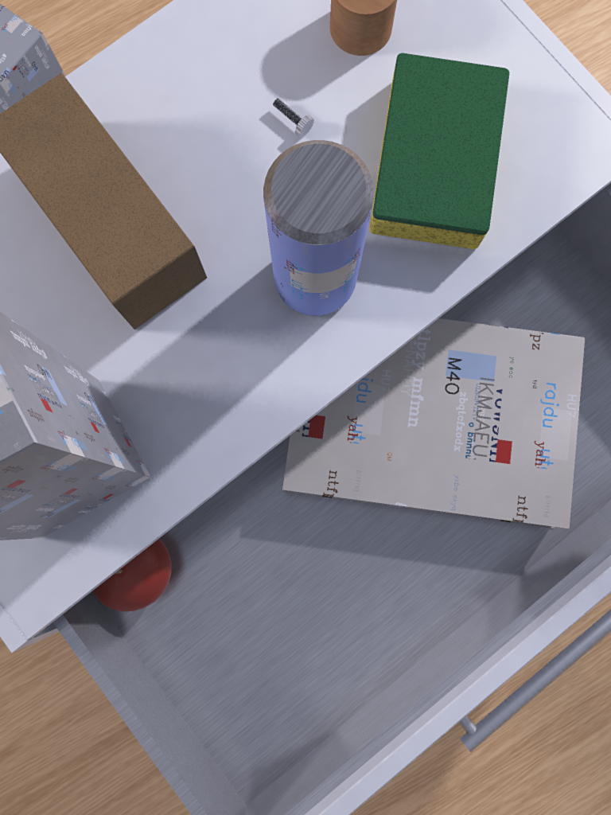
Operator: What's the distance from my viewpoint to the can at (x=317, y=224)?
(A) 21 centimetres (B) 36 centimetres
Robot: (B)
Operator: How far into the scene is the bolt at (x=297, y=120), counting from the camera?
(A) 50 centimetres (B) 152 centimetres (C) 29 centimetres (D) 87 centimetres
Robot: (A)
Operator: Could you tell me how far apart the bolt at (x=297, y=120) and the sponge at (x=440, y=151) really are?
(A) 10 centimetres (B) 16 centimetres (C) 6 centimetres (D) 3 centimetres
Robot: (A)
Operator: How far back from the lens is the box at (x=99, y=201)?
(A) 44 centimetres (B) 70 centimetres
Robot: (A)
Operator: Identify the one closer to the camera: the spot at pixel (x=75, y=423) or the sponge at (x=440, y=151).
(A) the sponge at (x=440, y=151) (B) the spot at pixel (x=75, y=423)
Robot: (B)
Operator: Tell me the distance from the viewpoint to the spot at pixel (x=340, y=338).
(A) 49 centimetres (B) 28 centimetres (C) 85 centimetres (D) 149 centimetres
Robot: (A)
